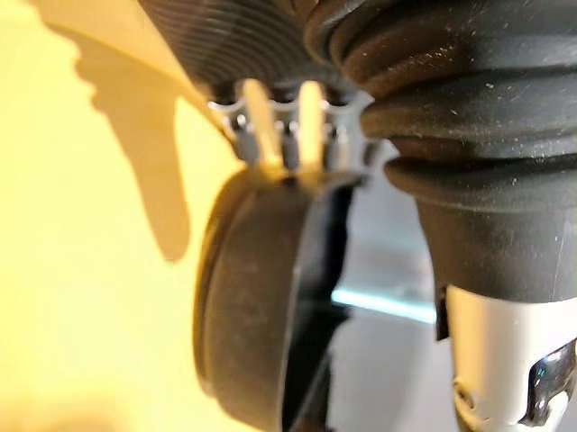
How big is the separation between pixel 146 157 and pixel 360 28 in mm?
64

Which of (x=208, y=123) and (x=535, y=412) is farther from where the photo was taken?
(x=208, y=123)

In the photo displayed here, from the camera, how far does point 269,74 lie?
0.10m

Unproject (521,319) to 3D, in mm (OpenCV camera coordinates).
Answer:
(42, 18, 52)

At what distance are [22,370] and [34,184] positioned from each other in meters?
0.07

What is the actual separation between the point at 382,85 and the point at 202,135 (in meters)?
0.07

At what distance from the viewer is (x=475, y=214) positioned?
5.5 centimetres

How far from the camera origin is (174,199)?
0.14 m

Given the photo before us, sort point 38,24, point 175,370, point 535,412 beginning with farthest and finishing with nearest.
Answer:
point 175,370
point 38,24
point 535,412

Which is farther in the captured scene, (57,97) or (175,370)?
(175,370)

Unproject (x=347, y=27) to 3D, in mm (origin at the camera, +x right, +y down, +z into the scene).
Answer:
(11, -43, 61)

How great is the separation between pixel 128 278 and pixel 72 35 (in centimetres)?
8.9

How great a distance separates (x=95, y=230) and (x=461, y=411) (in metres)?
0.10

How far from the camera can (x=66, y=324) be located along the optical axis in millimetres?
100

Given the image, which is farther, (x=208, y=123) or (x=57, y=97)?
(x=208, y=123)

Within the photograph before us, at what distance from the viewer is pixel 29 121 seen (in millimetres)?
58

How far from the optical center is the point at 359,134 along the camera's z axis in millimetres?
131

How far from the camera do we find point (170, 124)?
8.8cm

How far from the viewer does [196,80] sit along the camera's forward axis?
0.232 ft

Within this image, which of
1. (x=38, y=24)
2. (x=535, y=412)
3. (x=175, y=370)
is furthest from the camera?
(x=175, y=370)

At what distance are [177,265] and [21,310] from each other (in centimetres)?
5.9

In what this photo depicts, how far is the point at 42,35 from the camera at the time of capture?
8.4cm

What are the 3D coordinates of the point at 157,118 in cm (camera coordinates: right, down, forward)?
(-4.2, -3.1, 8.0)
